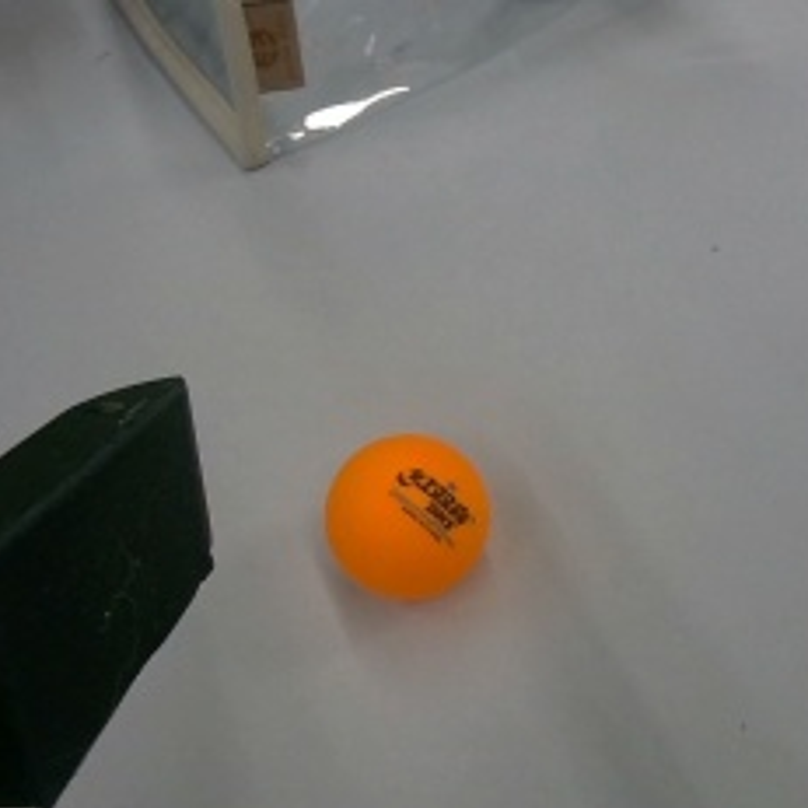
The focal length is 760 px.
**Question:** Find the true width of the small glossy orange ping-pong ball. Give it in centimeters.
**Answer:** Approx. 3.8 centimeters.

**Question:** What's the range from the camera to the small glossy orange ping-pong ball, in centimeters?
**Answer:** Approx. 17.0 centimeters.

